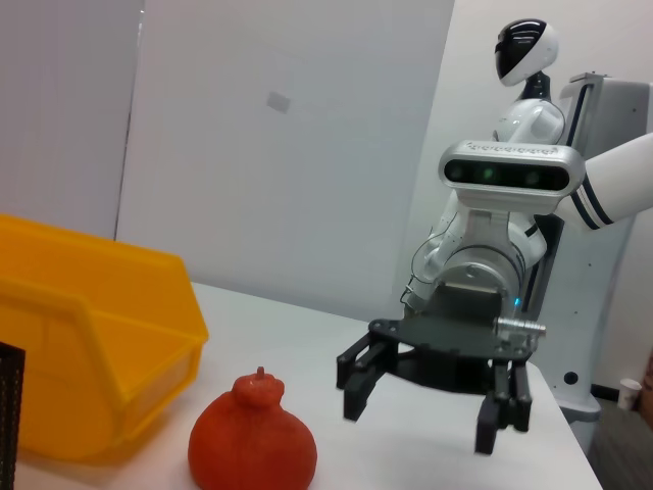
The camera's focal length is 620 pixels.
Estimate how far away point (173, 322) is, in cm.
51.6
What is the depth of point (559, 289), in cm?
204.3
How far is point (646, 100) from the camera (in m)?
1.89
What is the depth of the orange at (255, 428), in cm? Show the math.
Actual size ≈ 7.7 cm
Endpoints: (193, 428), (308, 428)
Size in pixels = 308 - 193 = 115 px
Depth = focal length * actual size / size in pixels = 620 * 7.7 / 115 = 41.5 cm
